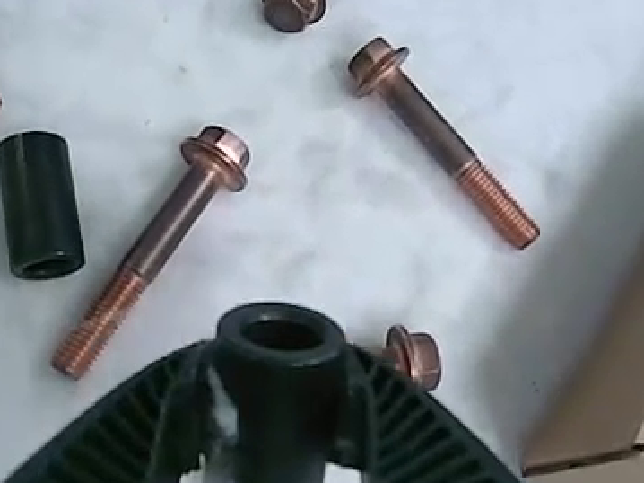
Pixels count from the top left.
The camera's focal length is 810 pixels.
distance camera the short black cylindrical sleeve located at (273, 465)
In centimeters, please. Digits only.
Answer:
11.9
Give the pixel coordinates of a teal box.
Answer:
Teal box not visible.
